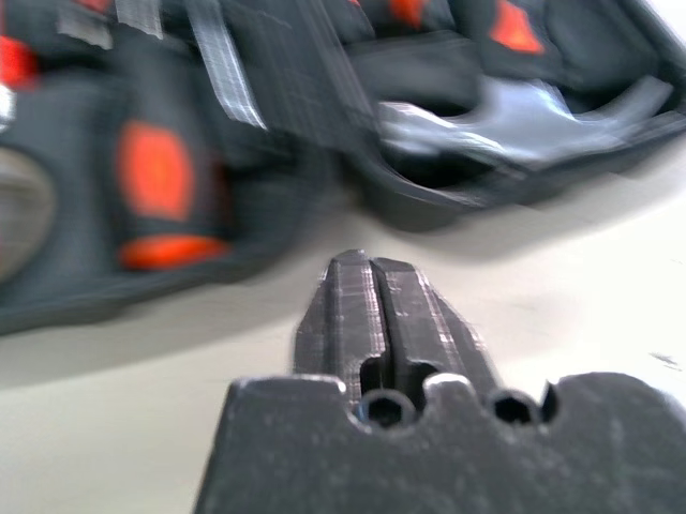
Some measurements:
Relative to the camera, the surface at (445, 99) sits at a depth of 14.8 centimeters.
Along the camera's viewing axis, the surface at (296, 272) is 13.2 centimeters out.
Along the camera's viewing axis, the surface at (318, 339) is 6.9 centimeters out.
